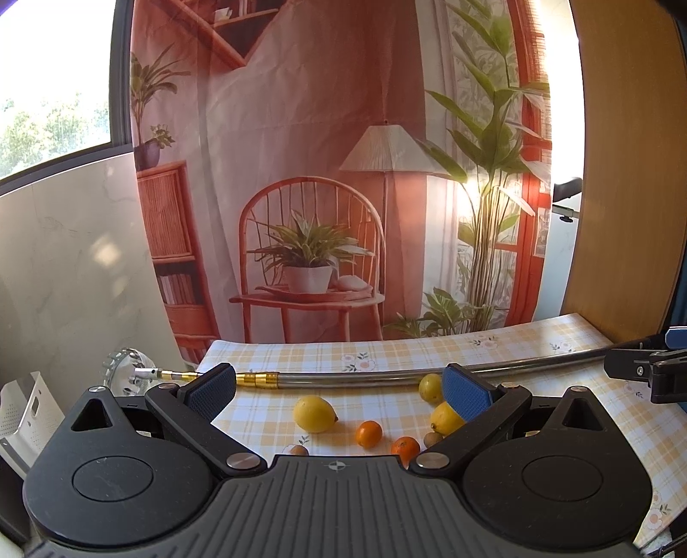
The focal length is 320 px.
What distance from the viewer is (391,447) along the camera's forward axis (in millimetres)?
396

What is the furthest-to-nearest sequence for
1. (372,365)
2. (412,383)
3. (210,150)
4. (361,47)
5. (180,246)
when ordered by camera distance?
(180,246) > (210,150) > (361,47) > (372,365) > (412,383)

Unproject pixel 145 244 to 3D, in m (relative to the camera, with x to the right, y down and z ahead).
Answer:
(-0.746, -0.175, 1.081)

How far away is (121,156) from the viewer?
0.92 metres

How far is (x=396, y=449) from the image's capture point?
38.5 centimetres

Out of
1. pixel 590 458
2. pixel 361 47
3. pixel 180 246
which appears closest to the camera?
pixel 590 458

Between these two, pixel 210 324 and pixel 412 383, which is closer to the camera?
pixel 412 383

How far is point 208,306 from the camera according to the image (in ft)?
3.21

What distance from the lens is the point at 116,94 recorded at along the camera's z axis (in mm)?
892

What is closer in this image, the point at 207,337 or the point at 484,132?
the point at 484,132

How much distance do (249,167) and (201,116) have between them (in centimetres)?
21.4

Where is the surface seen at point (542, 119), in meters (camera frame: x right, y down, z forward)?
(0.564, -0.472, 0.663)

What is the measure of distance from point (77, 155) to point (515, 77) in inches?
60.45

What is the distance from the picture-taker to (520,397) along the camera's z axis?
85mm

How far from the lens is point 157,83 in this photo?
689mm

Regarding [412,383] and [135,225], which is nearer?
[412,383]

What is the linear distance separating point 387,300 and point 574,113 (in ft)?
2.84

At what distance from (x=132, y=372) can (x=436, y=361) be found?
0.62m

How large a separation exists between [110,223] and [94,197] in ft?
0.40

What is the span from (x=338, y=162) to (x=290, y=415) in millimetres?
608

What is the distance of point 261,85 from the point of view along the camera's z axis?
69.9cm

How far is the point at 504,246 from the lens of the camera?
0.83m

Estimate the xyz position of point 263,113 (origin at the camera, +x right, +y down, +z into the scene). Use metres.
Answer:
(-0.195, -0.459, 0.733)
